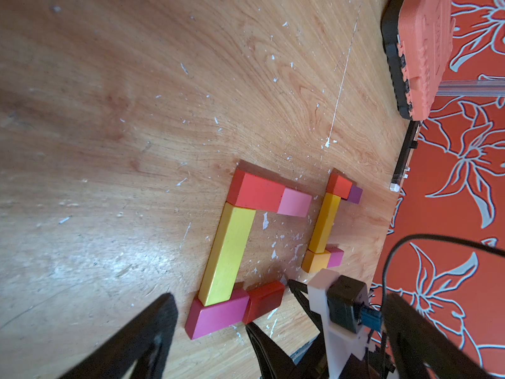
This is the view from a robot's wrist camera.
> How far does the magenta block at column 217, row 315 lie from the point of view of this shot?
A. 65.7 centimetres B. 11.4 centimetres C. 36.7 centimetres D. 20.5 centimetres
D
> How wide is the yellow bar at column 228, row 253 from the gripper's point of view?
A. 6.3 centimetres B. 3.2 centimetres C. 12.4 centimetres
B
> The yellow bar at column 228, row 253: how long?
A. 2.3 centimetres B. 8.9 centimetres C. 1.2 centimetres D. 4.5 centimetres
B
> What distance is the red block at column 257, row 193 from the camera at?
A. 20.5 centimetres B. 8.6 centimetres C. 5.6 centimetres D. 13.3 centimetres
A
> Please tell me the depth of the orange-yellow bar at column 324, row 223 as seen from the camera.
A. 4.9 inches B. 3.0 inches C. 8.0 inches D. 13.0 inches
D
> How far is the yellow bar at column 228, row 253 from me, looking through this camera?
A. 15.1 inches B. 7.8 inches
B
